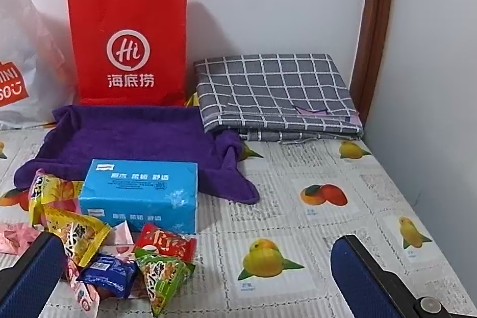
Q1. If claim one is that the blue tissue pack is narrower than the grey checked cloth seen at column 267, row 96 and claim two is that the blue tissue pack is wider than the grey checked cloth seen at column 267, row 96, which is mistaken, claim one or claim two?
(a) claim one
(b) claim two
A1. (b) claim two

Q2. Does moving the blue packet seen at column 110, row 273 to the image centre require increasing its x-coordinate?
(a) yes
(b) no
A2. (a) yes

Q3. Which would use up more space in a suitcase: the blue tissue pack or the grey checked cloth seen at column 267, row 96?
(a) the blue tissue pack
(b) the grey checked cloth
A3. (b) the grey checked cloth

